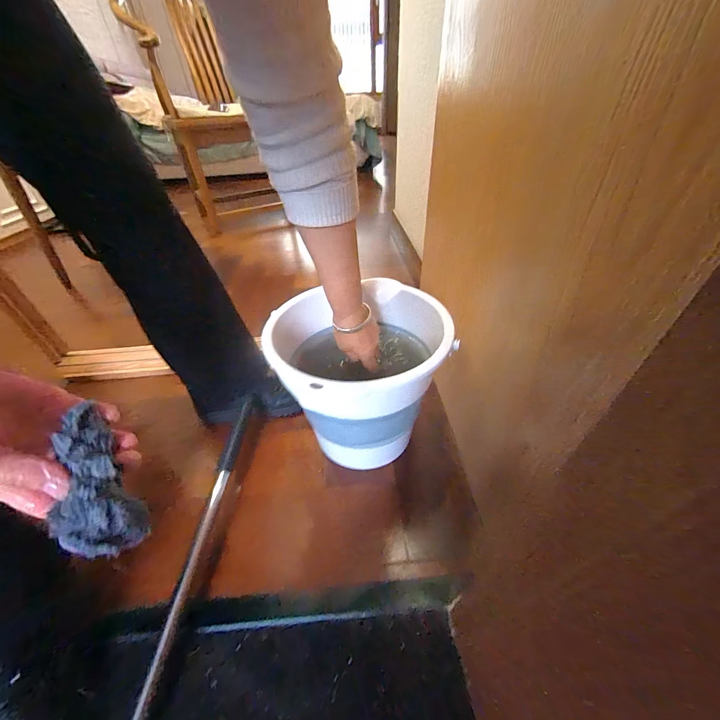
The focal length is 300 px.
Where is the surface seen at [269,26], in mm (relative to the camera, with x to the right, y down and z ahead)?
(-58, -215, 195)

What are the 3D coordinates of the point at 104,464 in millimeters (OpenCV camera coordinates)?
(-176, 72, 209)

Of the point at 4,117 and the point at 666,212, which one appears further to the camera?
the point at 4,117

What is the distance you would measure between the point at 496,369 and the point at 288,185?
0.317 m

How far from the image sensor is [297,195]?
1.007 feet

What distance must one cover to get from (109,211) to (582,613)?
2.555ft

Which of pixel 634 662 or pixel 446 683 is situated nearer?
pixel 634 662

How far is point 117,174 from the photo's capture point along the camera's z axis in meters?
0.448

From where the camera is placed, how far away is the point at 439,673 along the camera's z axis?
33.9 centimetres

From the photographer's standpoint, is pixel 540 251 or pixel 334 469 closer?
pixel 540 251

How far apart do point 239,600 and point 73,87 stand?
0.702 meters

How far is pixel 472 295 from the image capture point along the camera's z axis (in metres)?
0.436

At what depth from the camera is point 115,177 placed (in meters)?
0.447

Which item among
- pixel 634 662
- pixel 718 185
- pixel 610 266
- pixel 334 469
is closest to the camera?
pixel 718 185

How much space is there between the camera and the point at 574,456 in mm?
268

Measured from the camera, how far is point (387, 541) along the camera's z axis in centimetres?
45.4

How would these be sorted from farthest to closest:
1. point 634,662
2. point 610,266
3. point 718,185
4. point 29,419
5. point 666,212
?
point 634,662 → point 29,419 → point 610,266 → point 666,212 → point 718,185

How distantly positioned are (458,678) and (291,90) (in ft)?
1.908

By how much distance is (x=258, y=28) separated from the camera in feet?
0.644

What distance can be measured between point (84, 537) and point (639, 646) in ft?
1.445

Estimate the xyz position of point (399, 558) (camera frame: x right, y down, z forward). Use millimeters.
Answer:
(57, 286, 437)

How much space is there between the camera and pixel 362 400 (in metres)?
0.357

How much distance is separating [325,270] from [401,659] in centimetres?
46.9
